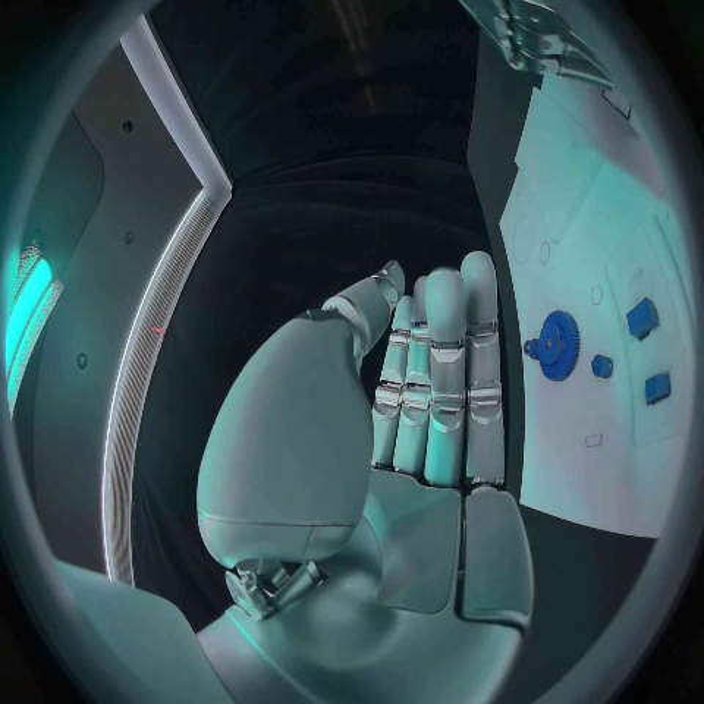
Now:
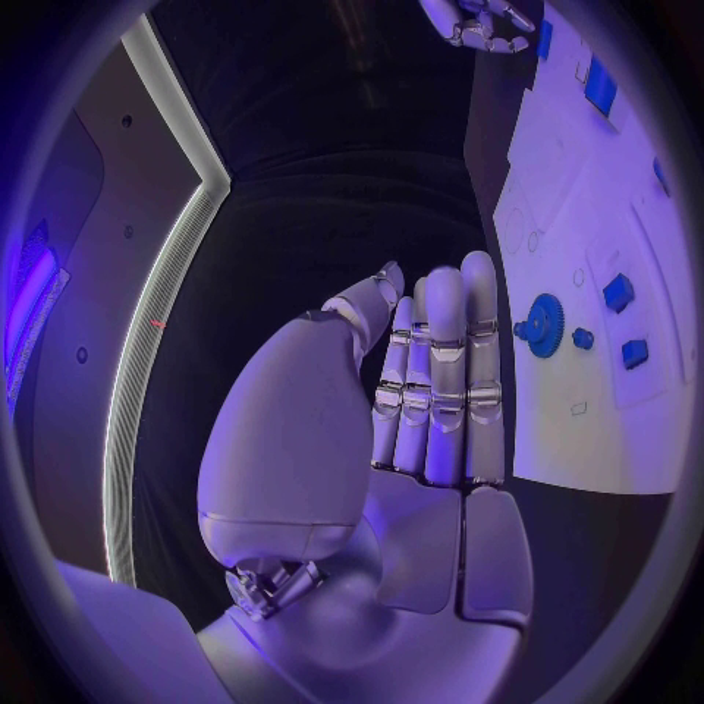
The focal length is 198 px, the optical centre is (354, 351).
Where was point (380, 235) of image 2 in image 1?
[382, 242]
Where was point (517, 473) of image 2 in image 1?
[524, 500]
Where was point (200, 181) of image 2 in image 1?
[201, 187]
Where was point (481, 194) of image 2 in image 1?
[487, 199]
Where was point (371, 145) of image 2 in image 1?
[373, 151]
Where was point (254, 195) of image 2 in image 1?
[255, 202]
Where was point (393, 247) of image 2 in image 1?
[395, 255]
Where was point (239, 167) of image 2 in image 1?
[241, 174]
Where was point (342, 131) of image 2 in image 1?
[343, 136]
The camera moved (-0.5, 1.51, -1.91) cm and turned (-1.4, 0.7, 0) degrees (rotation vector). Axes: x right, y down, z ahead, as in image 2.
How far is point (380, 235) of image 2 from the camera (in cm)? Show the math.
Same point in image 1: (382, 242)
Lens distortion: too large to triangulate
Estimated depth ≈ 68.9 cm
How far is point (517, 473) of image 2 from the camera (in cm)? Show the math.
Same point in image 1: (524, 500)
Lens distortion: too large to triangulate
Estimated depth ≈ 19.5 cm
